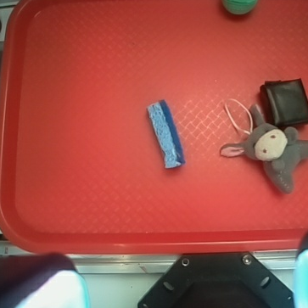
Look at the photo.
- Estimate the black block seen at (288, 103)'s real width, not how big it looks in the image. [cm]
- Roughly 4.1 cm
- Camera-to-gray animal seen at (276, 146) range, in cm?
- Roughly 25.8 cm
